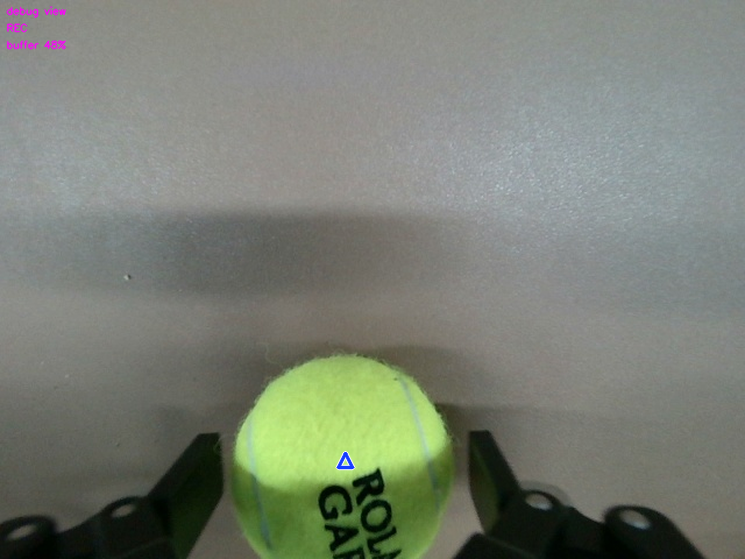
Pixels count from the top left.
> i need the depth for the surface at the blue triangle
approx. 11.9 cm
